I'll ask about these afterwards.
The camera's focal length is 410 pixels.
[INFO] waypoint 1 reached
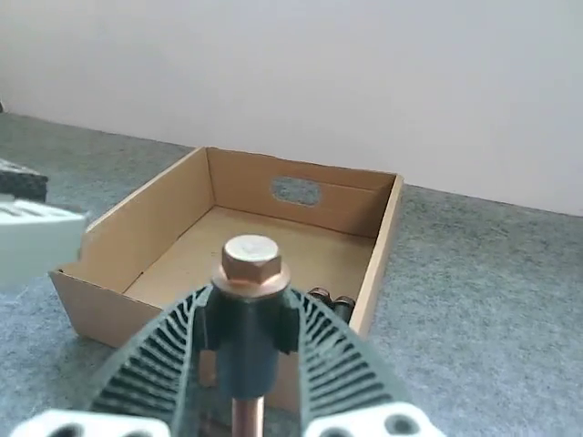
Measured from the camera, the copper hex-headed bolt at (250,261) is 9.9 centimetres away.
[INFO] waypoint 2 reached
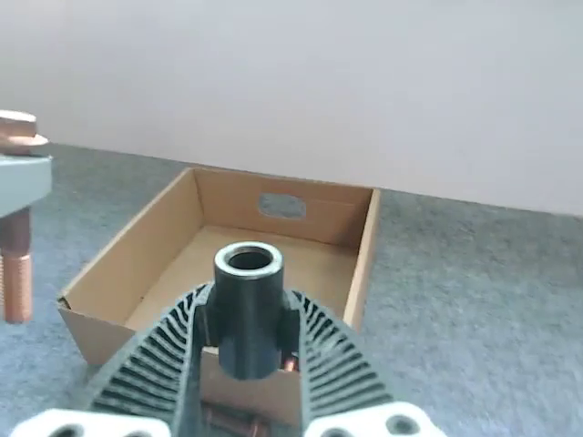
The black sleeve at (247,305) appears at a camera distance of 10.8 centimetres.
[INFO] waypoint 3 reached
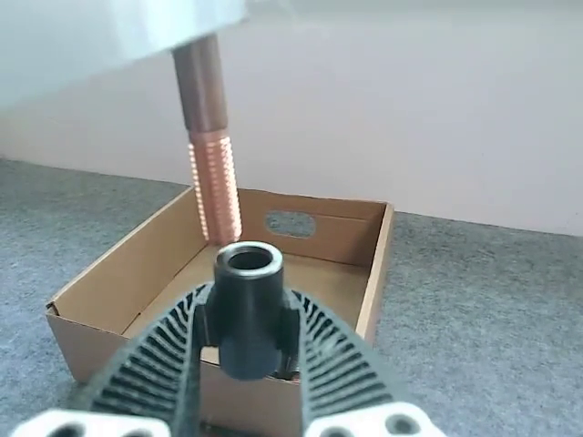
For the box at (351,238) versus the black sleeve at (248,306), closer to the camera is the black sleeve.
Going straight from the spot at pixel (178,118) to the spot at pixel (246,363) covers 43.6 centimetres.
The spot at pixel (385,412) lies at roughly 7.5 centimetres from the camera.
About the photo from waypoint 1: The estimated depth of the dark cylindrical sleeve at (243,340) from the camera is 10.6 centimetres.
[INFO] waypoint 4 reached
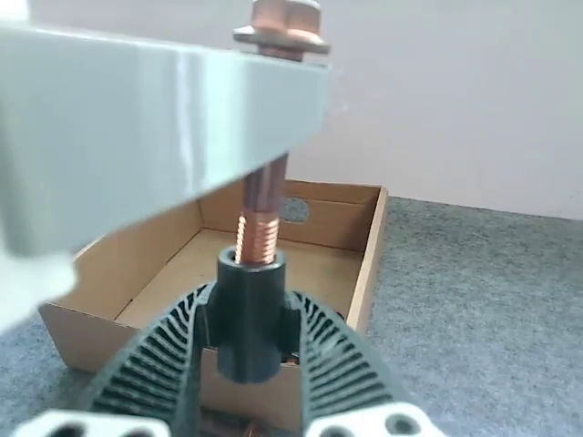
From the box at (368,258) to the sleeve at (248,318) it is 15.7 centimetres.
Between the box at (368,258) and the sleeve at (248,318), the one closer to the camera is the sleeve.
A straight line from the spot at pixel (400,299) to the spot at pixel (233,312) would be 23.0 centimetres long.
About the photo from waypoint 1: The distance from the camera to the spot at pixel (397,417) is 7.6 centimetres.
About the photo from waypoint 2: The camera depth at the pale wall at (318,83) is 42.5 centimetres.
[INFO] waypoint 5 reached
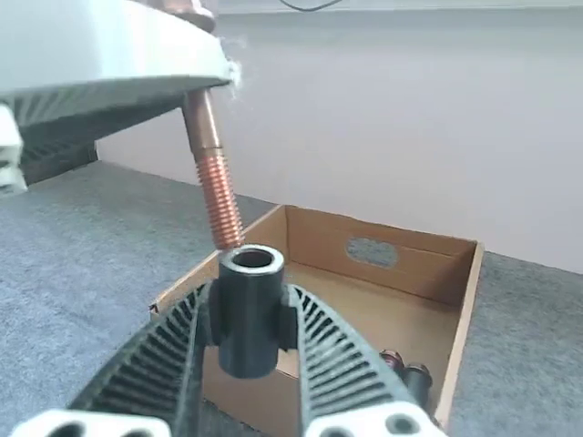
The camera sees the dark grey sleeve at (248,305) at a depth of 11.4 centimetres.
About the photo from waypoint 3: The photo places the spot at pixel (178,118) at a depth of 49.8 centimetres.
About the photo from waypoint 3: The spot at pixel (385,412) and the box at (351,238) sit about 28.0 centimetres from each other.
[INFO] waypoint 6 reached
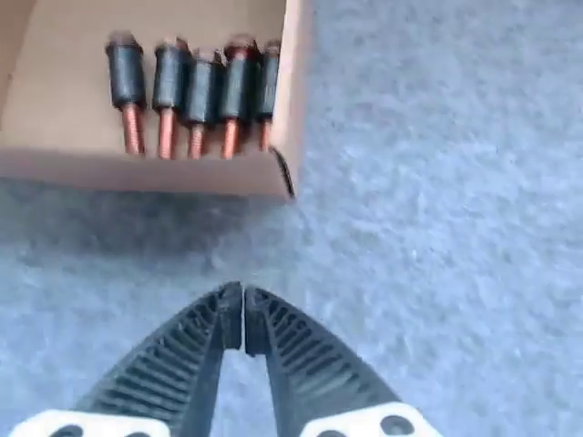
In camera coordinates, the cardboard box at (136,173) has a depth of 19.3 centimetres.
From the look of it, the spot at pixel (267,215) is 21.2 centimetres from the camera.
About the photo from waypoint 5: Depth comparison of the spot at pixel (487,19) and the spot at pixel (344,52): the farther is the spot at pixel (344,52).
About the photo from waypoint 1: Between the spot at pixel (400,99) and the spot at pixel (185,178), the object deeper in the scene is the spot at pixel (400,99).
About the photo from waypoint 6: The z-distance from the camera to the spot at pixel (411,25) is 22.3 centimetres.
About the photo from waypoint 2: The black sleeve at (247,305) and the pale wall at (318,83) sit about 35.7 centimetres from each other.
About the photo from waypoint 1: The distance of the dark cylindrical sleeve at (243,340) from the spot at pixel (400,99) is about 34.9 centimetres.
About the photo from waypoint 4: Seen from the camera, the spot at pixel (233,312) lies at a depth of 10.9 centimetres.
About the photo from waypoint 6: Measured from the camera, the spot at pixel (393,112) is 21.3 centimetres away.
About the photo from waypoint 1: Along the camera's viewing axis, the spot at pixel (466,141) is 39.8 centimetres out.
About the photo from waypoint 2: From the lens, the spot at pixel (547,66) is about 35.0 centimetres away.
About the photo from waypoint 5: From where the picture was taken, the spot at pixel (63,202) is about 61.6 centimetres away.
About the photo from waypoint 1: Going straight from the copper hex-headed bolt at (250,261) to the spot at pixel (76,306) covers 20.6 centimetres.
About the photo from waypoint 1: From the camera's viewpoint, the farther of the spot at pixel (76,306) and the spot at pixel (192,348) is the spot at pixel (76,306).
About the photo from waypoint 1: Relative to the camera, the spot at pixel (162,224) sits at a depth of 32.0 centimetres.
